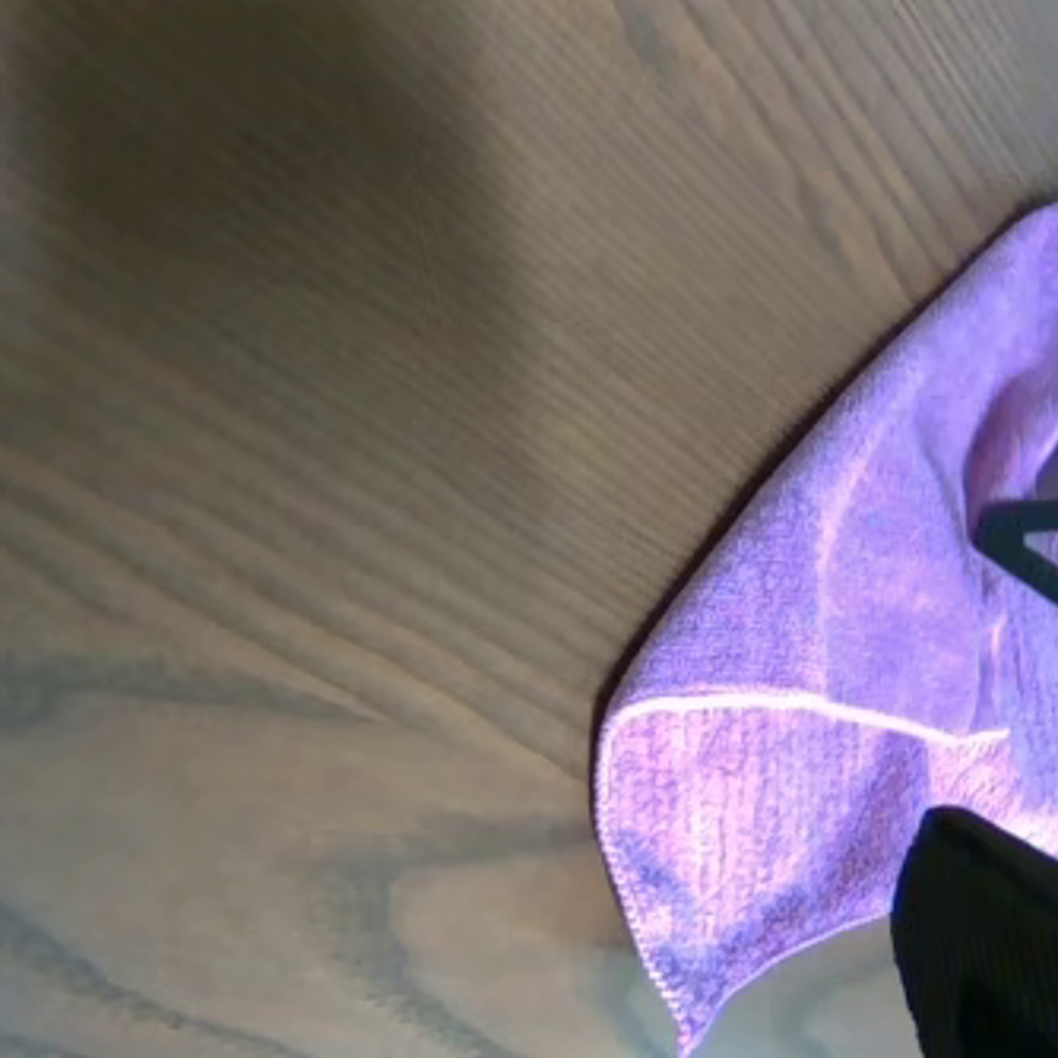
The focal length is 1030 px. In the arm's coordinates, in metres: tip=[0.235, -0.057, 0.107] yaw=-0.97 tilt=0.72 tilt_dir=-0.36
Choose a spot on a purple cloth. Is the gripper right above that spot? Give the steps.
Purple cloth: at (850, 692)
Going straight down, the gripper lands at: (39, 628)
Error right in the picture ≈ 0.244 m
Error up in the picture ≈ -0.045 m
Picture right, in the arm's axes = (cos(yaw), sin(yaw)) = (cos(-0.97), sin(-0.97)) = (0.565, -0.825)
Picture up, in the arm's axes = (-sin(yaw), cos(yaw)) = (0.825, 0.565)
Move = error right × picture right + error up × picture up = 0.244 × (0.565, -0.825) + (-0.045) × (0.825, 0.565) = (0.101, -0.227) m
Goal = tip + move = (0.235, -0.057) + (0.101, -0.227) = (0.336, -0.284) m
Length of the move = √(0.101² + (-0.227)²) = 0.248 m
Lined up (within 0.02 m)? 0.248 ≥ 0.02, so no
